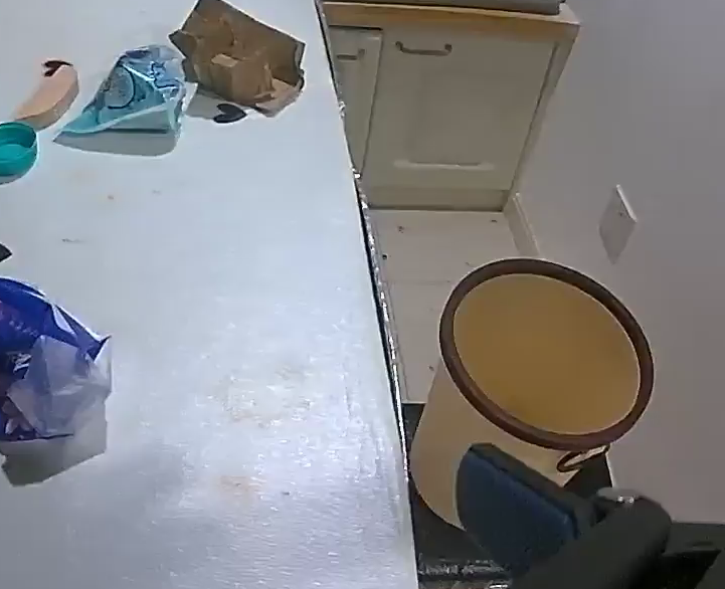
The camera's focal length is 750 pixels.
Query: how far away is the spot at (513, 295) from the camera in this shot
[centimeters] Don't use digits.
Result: eighty-eight centimetres
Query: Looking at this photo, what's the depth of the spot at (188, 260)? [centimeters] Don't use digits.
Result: forty-seven centimetres
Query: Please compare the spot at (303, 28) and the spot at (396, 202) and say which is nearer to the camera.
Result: the spot at (303, 28)
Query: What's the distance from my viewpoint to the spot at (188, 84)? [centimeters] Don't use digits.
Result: sixty centimetres
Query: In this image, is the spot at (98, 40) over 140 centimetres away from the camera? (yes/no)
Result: no
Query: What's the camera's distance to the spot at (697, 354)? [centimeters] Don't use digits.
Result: ninety-nine centimetres
